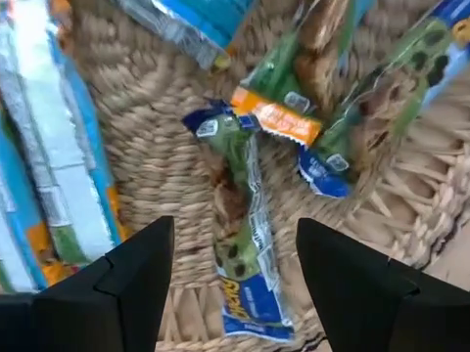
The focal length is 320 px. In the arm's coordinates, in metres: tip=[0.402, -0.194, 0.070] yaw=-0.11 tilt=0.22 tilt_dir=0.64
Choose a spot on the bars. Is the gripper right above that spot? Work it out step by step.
Bars: pixel (240, 225)
Going straight down, the gripper lands at: (220, 202)
Error right in the image: about 0.009 m
Error up in the image: about -0.012 m
Image right, in the arm's axes = (cos(yaw), sin(yaw)) = (cos(-0.11), sin(-0.11)) = (0.994, -0.110)
Image up, in the arm's axes = (-sin(yaw), cos(yaw)) = (0.110, 0.994)
Move = error right * image right + error up * image up = 0.009 * (0.994, -0.110) + (-0.012) * (0.110, 0.994) = (0.008, -0.013) m
Target = tip + move = (0.402, -0.194) + (0.008, -0.013) = (0.410, -0.207) m
Length of the move = sqrt(0.008^2 + (-0.013)^2) = 0.015 m
Lined up (within 0.02 m)? 0.015 < 0.02, so yes
